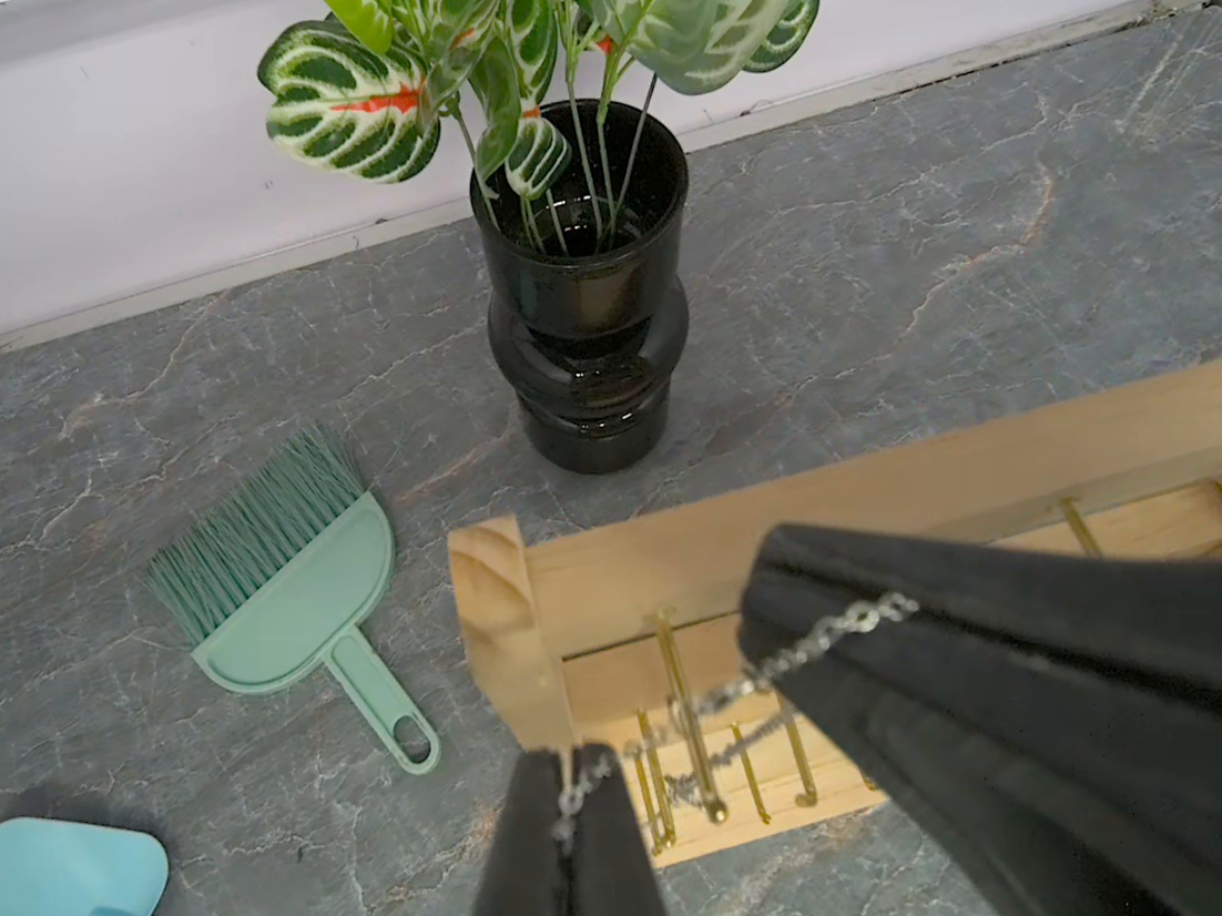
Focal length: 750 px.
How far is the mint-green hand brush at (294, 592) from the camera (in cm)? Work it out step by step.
Physical size ≈ 18.5 cm
Edges: (232, 493), (407, 772)
Size in pixels = √((407 − 232)² + (772 − 493)²) = 329 px
Distance from the camera = focal length × physical size ÷ size in pixels = 750 × 18.5 ÷ 329 = 42.2 cm
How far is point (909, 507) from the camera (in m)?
0.135
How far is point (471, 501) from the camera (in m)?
0.440
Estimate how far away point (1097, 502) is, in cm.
14.3
